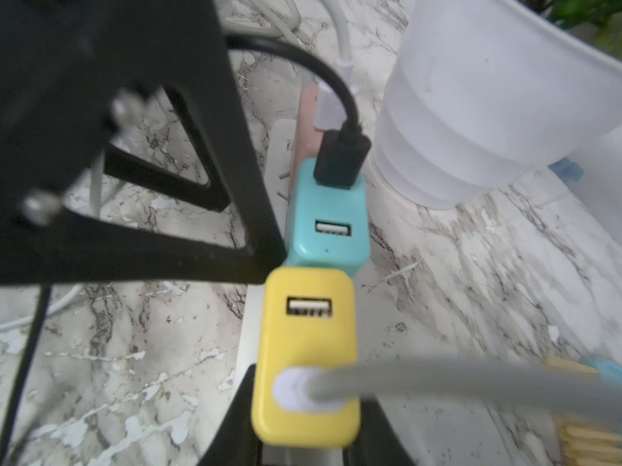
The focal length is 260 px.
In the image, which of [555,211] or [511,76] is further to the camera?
[555,211]

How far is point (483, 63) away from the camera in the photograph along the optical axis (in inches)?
4.65

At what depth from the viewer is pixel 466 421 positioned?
145mm

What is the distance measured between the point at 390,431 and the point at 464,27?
0.15 metres

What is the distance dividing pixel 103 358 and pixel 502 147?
8.43 inches

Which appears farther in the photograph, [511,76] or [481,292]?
[481,292]

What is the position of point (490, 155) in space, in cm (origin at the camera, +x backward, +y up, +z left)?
(-14.5, 3.9, -9.5)

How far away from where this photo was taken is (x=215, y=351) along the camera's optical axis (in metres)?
0.13

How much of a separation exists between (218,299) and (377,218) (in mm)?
119

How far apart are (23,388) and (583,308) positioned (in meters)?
0.34

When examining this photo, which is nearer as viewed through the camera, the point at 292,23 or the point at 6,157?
the point at 6,157

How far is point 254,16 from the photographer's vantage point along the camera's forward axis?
0.873 ft

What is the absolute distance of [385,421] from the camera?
0.07 m

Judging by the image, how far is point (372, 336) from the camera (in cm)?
15.2

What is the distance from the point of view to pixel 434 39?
132 millimetres

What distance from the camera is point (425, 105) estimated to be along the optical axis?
0.485ft

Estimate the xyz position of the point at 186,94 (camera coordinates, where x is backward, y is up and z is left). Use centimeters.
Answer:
(-4.8, 2.5, 2.4)
